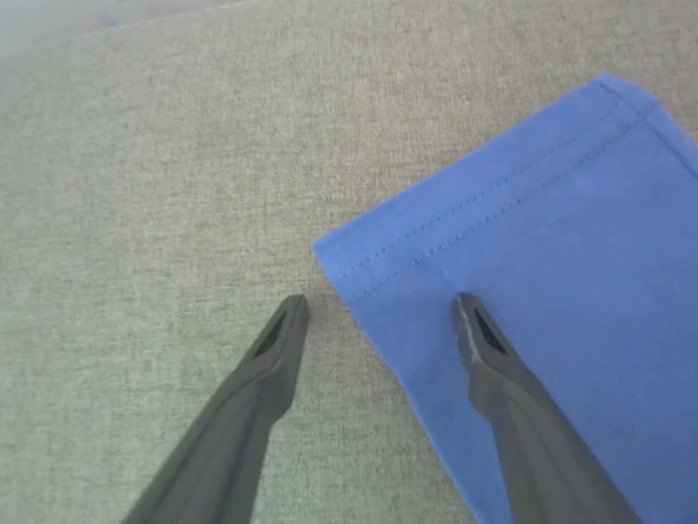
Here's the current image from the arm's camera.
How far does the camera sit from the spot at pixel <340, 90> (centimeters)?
13.7 centimeters
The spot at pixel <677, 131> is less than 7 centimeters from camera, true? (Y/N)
N
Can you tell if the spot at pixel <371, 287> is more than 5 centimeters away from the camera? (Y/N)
Y
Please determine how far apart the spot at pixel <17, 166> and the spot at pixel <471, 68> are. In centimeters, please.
18.7 centimeters
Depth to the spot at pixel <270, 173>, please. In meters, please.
0.134 meters
